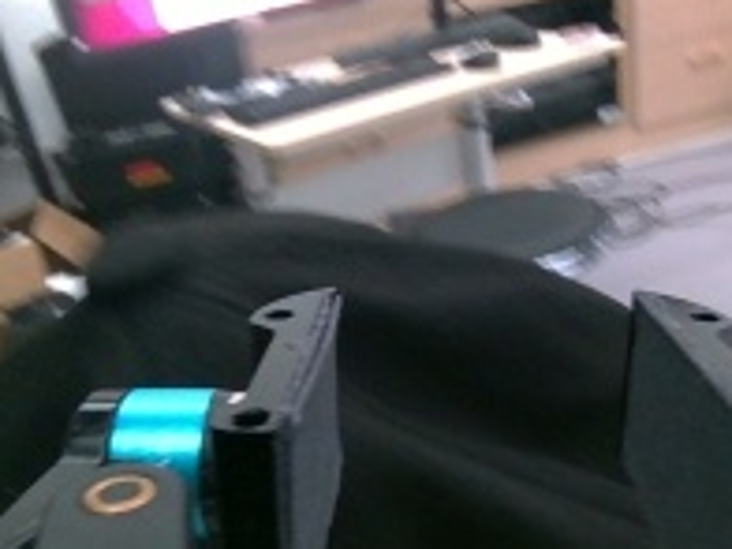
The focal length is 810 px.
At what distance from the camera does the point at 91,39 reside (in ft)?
5.073

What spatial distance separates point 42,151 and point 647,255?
198.6cm

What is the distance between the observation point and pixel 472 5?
101.93 inches

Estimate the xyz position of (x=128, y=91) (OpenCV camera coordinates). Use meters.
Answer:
(-0.757, -0.584, 2.682)

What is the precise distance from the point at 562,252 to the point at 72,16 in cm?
99.0

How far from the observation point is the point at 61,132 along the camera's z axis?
2837mm

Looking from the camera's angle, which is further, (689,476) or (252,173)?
(252,173)

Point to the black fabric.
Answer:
(476, 491)

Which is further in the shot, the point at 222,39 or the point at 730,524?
the point at 222,39

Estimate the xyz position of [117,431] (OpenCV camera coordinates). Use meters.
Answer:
(-0.025, 0.016, 0.082)

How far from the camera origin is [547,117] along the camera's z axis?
2.835 m

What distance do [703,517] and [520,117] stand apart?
2.821 metres

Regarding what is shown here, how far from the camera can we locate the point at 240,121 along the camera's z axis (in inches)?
58.96

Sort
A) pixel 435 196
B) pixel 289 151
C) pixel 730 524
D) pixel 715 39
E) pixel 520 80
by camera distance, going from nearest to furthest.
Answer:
pixel 730 524
pixel 289 151
pixel 520 80
pixel 435 196
pixel 715 39

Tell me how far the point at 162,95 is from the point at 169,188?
0.296 m

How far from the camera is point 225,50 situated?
171.3 cm

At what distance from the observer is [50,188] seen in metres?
2.767

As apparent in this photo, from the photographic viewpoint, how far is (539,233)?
120.0 centimetres
